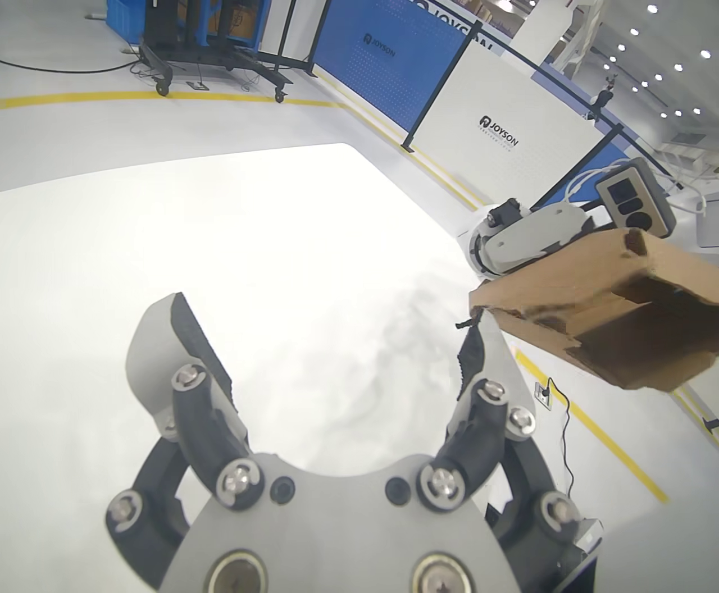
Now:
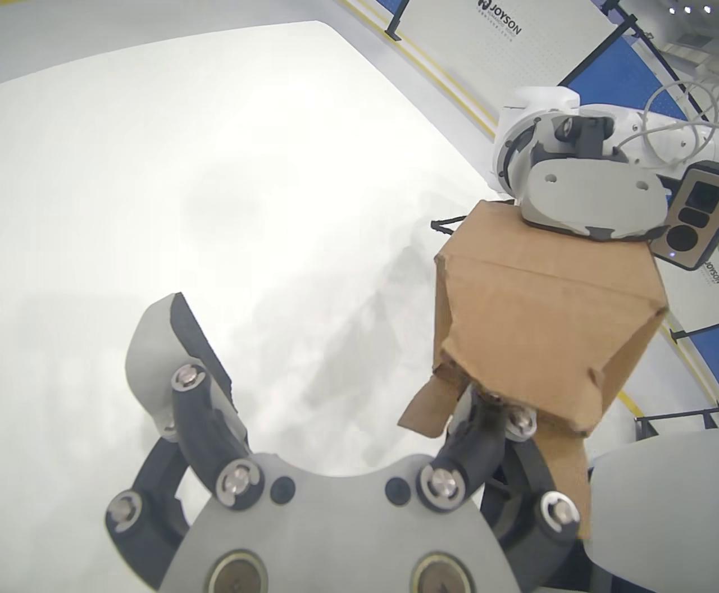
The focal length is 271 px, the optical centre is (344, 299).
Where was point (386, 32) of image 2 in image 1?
[402, 146]
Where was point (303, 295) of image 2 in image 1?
[320, 341]
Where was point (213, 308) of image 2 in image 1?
[251, 343]
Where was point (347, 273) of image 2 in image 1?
[357, 328]
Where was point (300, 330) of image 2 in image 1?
[316, 369]
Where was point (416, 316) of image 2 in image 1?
[416, 370]
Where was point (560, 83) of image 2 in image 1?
[557, 183]
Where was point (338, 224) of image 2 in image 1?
[353, 290]
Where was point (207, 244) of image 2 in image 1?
[252, 296]
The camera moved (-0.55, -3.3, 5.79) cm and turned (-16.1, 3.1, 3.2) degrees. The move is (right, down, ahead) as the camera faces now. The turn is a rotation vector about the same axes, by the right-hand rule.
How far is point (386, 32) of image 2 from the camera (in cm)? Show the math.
Same point in image 1: (402, 146)
Lens distortion: too large to triangulate
Depth by eye ~ 227.2 cm
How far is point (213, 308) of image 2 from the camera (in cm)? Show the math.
Same point in image 1: (251, 343)
Lens distortion: small
Corrected for the turn = (251, 343) rotated by (16.1, -3.1, -3.2) degrees = (236, 272)
Parallax in y = 272 - 308 = -36 px
Pixels from centre = 272 - 299 = -27 px
Depth = (focal length * move down - pixels from centre * move ahead) / parallax = (271 * (-3.3) - (-27) * 5.79) / (-36) = (-894.3 - (-156.33)) / (-36) = -737.97 / (-36) = 20.5 cm
